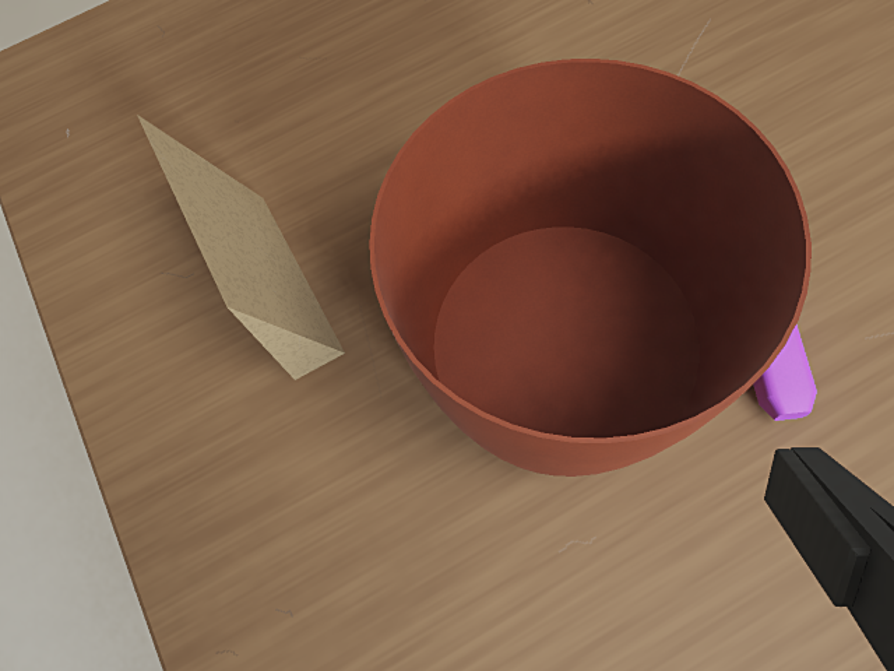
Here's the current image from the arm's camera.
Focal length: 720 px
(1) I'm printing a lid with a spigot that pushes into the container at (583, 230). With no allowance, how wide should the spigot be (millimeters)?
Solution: 103
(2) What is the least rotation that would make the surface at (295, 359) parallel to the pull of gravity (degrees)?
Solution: 0
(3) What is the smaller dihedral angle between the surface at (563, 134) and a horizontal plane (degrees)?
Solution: 86
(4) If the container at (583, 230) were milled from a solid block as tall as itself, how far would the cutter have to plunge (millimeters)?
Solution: 76
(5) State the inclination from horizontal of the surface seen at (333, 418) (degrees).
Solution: 0
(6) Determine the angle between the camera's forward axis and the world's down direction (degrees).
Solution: 22
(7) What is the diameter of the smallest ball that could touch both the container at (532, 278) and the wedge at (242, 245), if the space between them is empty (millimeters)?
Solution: 32
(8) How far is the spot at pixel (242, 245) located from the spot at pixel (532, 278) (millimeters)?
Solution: 100
